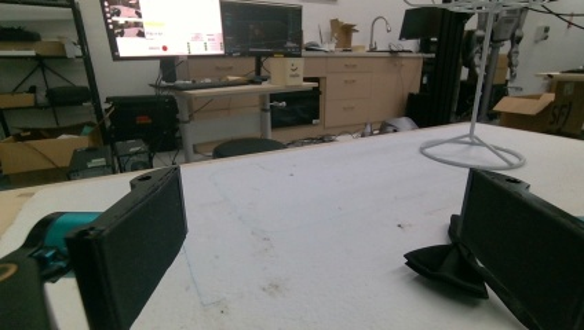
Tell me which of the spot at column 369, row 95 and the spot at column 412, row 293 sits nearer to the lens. It's the spot at column 412, row 293.
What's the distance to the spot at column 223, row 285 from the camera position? I'd estimate 188 mm.
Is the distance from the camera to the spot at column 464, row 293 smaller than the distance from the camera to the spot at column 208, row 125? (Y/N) Y.
